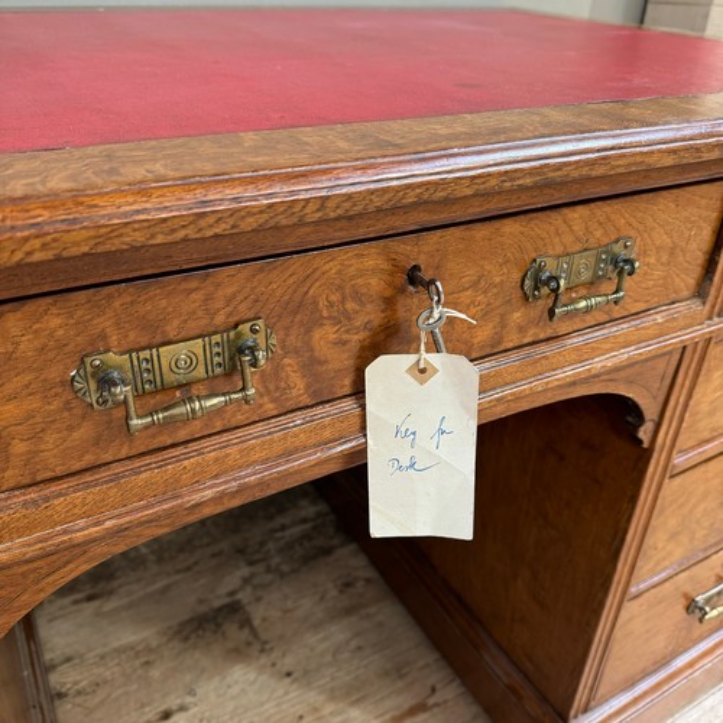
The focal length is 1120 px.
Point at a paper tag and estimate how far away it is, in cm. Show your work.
Position in the image: (421, 446)
Edges: (417, 354), (421, 534)
Apparent size = √((421 − 417)² + (534 − 354)²) = 180 px
True size ≈ 9.3 cm
Distance from the camera = focal length × true size ÷ apparent size = 1120 × 9.3 ÷ 180 = 57.9 cm
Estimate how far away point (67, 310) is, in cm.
47.3
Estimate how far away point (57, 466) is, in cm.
49.8
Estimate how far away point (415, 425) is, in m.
0.573
